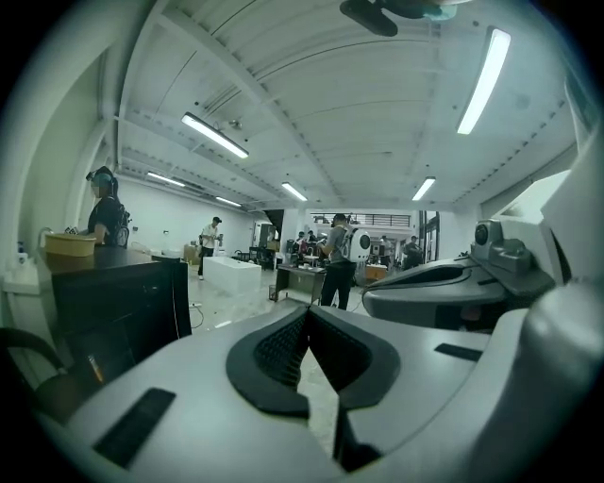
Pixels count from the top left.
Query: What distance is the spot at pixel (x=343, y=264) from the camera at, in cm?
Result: 176.8 centimeters.
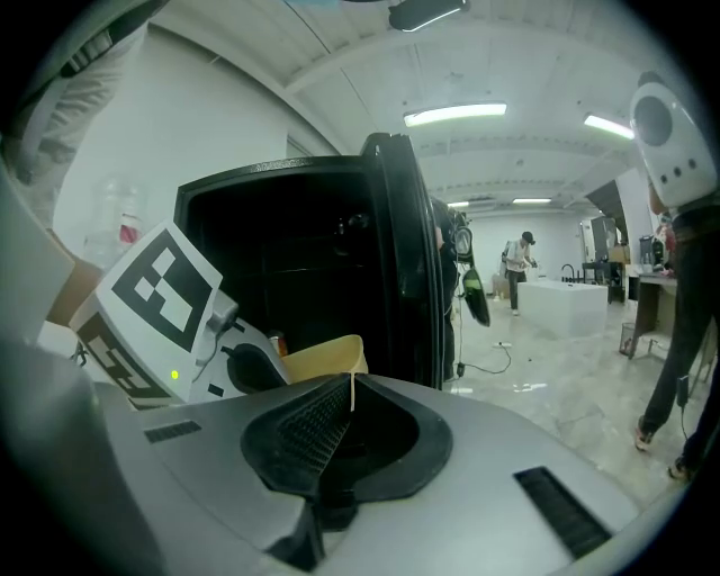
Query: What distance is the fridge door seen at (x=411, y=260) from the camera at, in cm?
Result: 21.8 centimeters.
